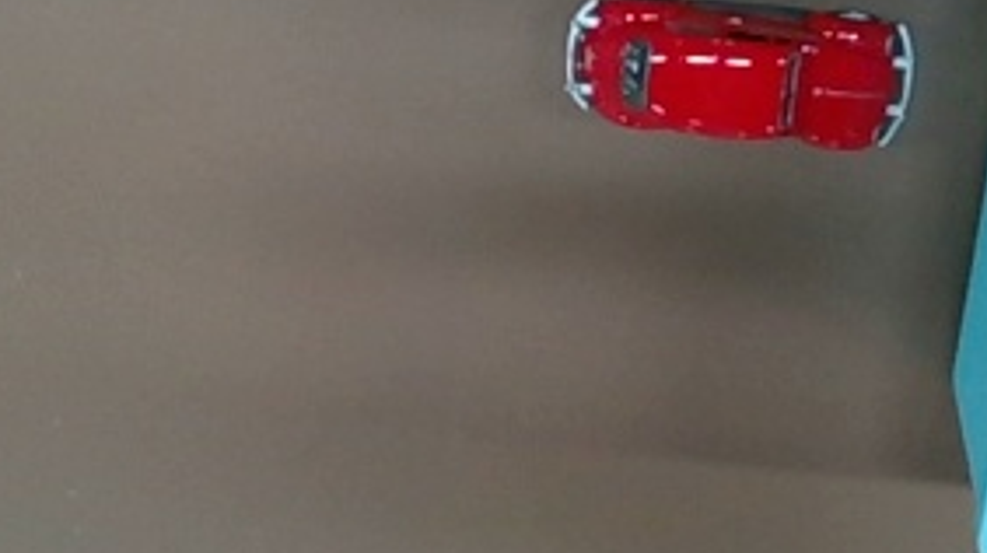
Question: What would a ruler say the toy is, lengthwise (centimetres)? Answer in JSON.
Answer: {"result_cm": 11.0}

Question: What depth would a depth sensor at the camera report for the toy (centimetres)? Answer in JSON.
Answer: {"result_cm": 43.1}

